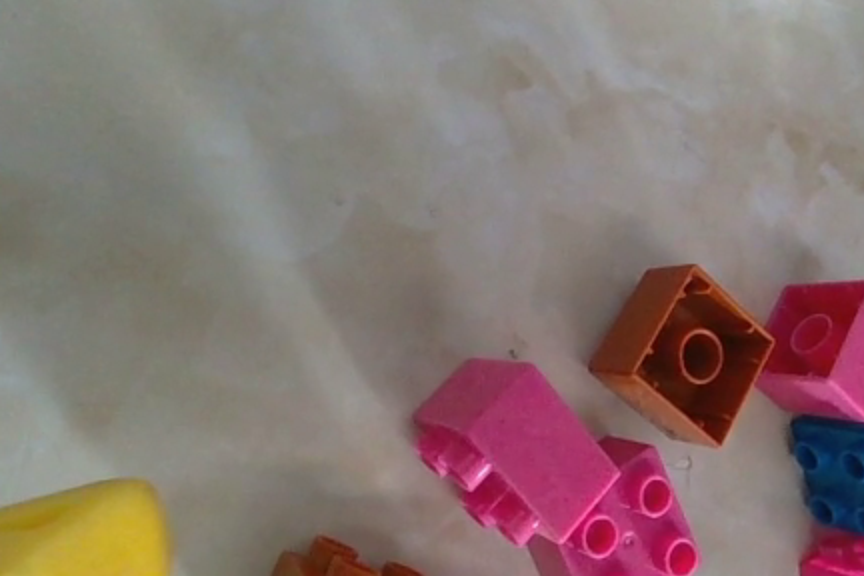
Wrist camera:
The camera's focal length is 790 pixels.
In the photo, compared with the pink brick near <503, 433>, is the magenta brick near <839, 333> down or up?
up
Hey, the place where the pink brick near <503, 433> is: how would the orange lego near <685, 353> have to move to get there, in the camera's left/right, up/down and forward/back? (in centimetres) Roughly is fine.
left by 4 cm / down by 1 cm / back by 4 cm
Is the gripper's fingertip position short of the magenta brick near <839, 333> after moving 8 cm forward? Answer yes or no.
yes
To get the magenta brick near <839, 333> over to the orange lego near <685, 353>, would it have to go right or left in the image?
left
